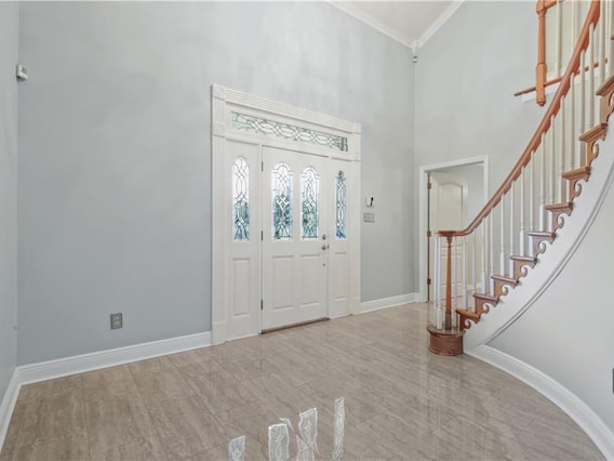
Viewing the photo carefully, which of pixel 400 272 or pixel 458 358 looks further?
pixel 400 272

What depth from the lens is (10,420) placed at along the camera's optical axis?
2.11 m

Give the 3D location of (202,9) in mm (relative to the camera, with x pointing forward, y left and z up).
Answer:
(3322, 1011, 2158)

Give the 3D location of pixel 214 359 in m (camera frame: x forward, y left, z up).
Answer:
(3.00, 0.81, -1.14)

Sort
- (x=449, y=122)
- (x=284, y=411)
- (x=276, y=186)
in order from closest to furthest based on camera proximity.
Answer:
(x=284, y=411), (x=276, y=186), (x=449, y=122)

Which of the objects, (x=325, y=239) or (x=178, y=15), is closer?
(x=178, y=15)

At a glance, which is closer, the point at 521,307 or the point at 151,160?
the point at 521,307

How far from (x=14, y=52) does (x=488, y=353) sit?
4.27 metres

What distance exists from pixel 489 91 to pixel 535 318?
127 inches

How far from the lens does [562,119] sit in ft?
7.09

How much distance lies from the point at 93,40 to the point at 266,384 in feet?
10.1

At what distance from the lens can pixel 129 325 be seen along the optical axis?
9.80ft

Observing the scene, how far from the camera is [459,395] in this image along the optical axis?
2263 mm

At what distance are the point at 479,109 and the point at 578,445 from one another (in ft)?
13.0

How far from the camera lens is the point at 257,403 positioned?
225cm

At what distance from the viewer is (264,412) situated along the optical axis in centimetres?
213

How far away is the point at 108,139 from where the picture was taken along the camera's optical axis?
2.89m

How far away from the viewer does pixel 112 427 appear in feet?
6.60

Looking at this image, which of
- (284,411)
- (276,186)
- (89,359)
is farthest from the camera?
(276,186)

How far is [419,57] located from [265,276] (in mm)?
4168

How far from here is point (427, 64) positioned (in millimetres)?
5079

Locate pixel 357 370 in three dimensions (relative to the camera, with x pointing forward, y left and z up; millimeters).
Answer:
(2721, -414, -1140)

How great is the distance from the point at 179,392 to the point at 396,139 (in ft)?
13.9
